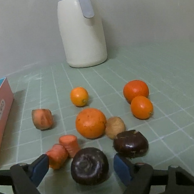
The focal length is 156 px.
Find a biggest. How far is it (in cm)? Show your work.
Position in the image: (90, 122)
Opposite edges: (88, 138), (93, 107)
Size in the image = √((93 - 88)² + (138 - 107)²) = 31 px
True size ≈ 3.9 cm
Distance from the camera = focal length × true size / size in the image = 156 × 3.9 / 31 = 19.6 cm
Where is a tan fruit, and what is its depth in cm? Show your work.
Position in the image: (115, 126)
Opposite edges: (105, 133), (122, 120)
Size in the image = √((122 - 105)² + (133 - 120)²) = 21 px
True size ≈ 2.6 cm
Distance from the camera = focal length × true size / size in the image = 156 × 2.6 / 21 = 19.3 cm
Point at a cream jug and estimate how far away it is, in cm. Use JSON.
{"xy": [83, 27], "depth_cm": 35.1}
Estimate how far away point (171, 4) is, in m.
0.46
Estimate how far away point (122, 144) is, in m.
0.15
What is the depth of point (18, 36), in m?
0.46
